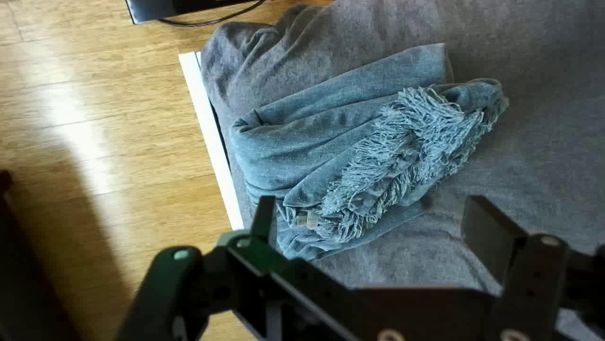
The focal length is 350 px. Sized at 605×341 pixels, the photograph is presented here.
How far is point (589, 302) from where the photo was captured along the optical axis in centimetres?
11.2

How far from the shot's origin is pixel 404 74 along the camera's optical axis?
0.715 metres

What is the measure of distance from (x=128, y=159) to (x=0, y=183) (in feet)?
1.481

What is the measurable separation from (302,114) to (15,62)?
1.075m

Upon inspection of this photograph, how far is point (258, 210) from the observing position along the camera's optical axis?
142 millimetres

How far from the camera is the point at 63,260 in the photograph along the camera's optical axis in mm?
1429

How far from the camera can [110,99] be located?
122.7 centimetres

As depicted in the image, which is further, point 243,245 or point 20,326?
point 20,326

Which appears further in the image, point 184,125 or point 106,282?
point 106,282

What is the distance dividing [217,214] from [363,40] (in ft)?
3.054

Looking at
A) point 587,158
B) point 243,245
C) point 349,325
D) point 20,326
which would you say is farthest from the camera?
point 20,326

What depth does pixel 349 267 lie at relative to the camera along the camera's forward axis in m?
0.979

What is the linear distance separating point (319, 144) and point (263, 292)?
2.036 feet

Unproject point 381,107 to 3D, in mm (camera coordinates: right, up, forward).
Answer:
(152, 128, 689)

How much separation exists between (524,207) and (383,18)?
0.622 metres

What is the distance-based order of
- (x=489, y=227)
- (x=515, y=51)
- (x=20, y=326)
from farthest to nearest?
(x=20, y=326) → (x=515, y=51) → (x=489, y=227)

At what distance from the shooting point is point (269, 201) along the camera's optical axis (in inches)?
6.03

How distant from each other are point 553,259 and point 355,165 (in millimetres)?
597

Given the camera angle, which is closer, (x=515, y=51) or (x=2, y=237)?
(x=515, y=51)

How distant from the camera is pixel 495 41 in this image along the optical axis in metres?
0.776

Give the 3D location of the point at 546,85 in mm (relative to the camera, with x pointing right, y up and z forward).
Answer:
(564, 202, 811)

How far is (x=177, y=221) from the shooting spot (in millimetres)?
1422

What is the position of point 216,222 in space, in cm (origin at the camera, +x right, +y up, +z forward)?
(-36.4, -20.8, 143.2)
